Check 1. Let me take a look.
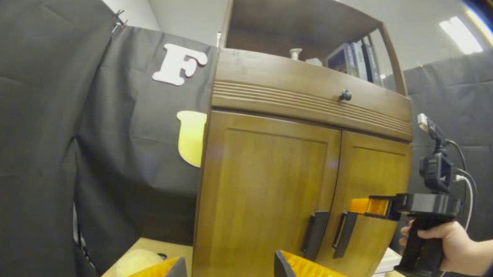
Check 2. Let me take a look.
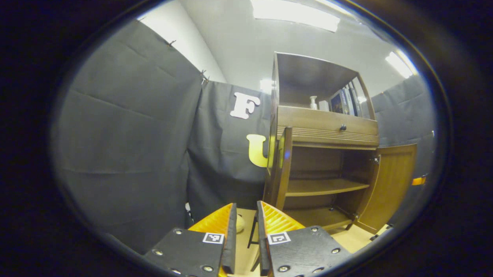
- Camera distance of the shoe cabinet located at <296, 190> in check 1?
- approximately 27.4 cm
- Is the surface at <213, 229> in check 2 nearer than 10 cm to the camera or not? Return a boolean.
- true
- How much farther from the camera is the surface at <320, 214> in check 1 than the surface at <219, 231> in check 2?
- 21.0 cm
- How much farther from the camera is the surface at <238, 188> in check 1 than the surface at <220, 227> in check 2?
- 20.1 cm
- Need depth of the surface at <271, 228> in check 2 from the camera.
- approximately 6.3 cm
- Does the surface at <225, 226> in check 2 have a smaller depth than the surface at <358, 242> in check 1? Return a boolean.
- true
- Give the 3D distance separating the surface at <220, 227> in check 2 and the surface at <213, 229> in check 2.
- approximately 0.5 cm
